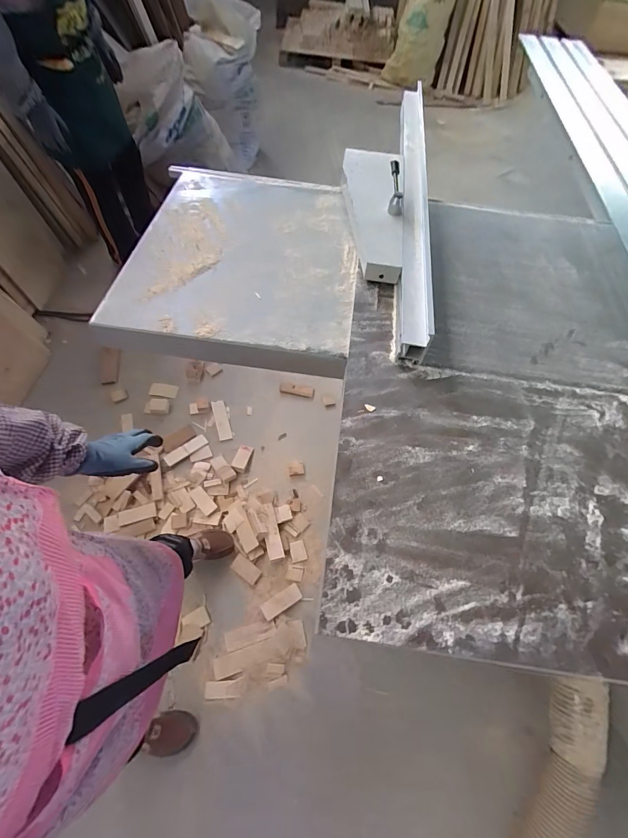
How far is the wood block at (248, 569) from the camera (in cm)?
122.2
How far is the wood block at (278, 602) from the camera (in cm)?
118.2
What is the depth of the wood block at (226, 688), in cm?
105.0
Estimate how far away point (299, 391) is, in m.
1.561
